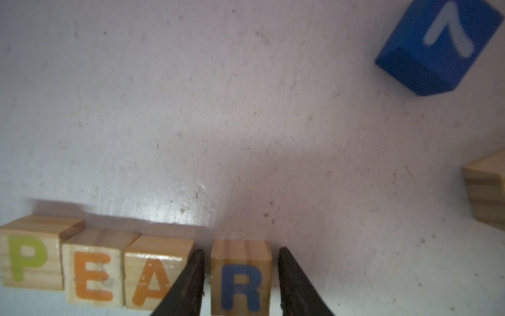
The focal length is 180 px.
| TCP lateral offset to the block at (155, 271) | Left 1.7 in. |
